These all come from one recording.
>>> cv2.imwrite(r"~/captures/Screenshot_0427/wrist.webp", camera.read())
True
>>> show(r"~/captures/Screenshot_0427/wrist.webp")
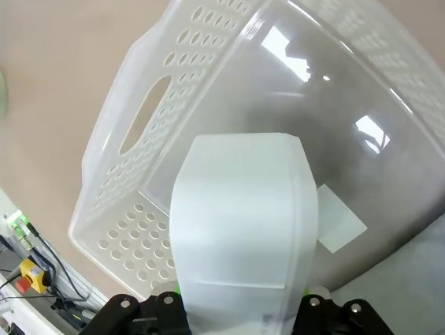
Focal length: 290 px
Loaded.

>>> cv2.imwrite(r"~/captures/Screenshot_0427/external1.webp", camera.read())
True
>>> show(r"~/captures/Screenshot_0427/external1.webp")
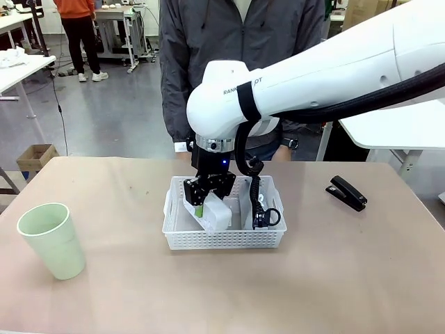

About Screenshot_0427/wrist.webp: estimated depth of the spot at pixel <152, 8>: 17.3 centimeters.
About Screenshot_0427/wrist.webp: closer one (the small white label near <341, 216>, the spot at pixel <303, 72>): The spot at pixel <303, 72>.
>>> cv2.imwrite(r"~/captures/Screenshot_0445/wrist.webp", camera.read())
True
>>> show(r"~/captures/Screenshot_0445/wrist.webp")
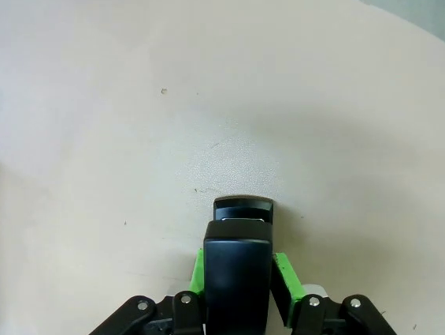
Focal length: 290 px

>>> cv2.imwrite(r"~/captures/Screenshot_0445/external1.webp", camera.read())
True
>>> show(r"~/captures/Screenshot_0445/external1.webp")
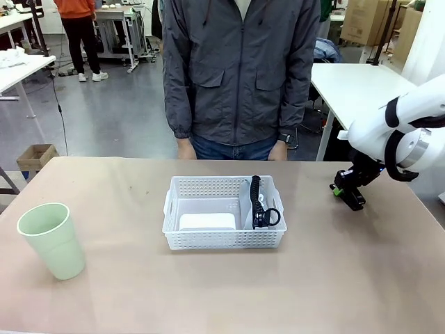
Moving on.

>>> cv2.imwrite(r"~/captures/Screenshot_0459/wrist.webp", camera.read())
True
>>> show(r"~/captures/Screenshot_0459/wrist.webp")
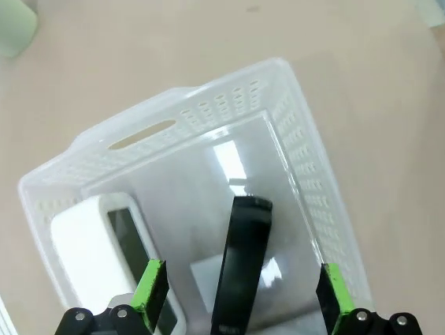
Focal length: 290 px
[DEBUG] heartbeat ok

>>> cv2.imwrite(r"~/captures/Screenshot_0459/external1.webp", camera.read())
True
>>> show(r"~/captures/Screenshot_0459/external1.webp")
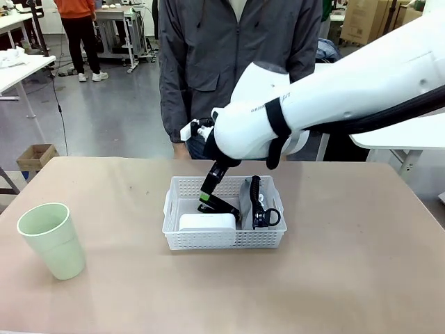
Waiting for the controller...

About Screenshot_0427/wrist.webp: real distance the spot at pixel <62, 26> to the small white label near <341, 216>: 27.2 centimeters.
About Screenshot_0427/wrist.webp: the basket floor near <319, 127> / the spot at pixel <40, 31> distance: 25.9 centimeters.
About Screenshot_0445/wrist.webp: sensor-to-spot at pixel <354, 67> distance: 14.2 centimeters.
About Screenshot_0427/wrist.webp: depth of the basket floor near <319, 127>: 16.9 centimeters.
